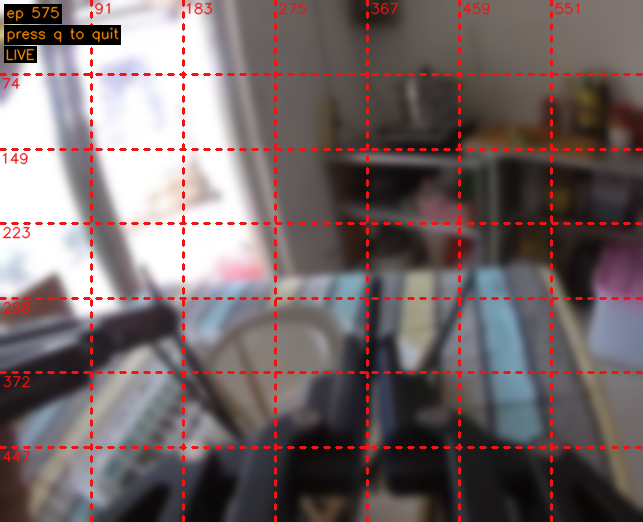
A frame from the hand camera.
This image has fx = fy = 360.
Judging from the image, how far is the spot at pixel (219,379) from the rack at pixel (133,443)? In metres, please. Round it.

0.15 meters

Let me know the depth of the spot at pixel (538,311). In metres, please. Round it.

0.39 meters

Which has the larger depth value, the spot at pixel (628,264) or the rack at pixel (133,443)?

the spot at pixel (628,264)

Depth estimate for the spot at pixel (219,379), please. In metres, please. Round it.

0.32 meters

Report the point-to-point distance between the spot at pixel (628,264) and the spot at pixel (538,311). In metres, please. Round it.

0.95 meters

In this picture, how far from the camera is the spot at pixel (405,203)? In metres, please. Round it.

1.38 meters

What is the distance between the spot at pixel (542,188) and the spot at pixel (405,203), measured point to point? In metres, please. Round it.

0.56 meters

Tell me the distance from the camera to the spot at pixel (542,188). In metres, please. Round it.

1.20 meters

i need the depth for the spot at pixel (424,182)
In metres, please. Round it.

1.35 meters

